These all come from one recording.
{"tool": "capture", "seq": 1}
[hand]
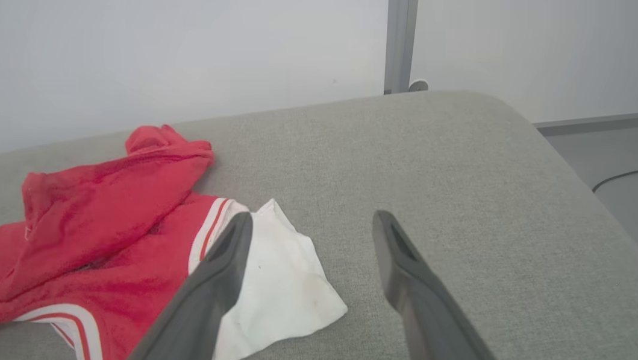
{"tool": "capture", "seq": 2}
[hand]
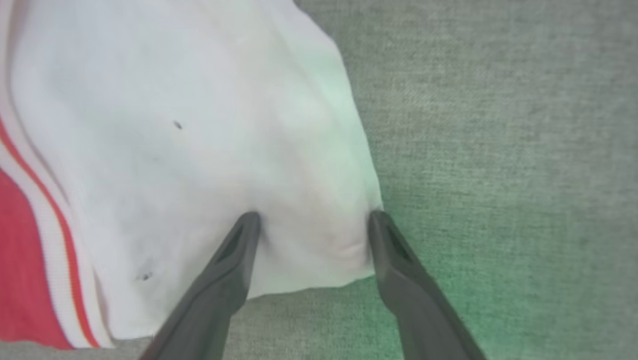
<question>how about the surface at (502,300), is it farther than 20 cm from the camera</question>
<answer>No</answer>
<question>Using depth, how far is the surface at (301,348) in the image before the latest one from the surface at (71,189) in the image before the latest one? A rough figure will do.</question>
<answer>25 cm</answer>
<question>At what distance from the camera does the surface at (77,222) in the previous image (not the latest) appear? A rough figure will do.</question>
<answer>25 cm</answer>
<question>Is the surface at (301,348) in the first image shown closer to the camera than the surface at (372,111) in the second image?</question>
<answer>No</answer>
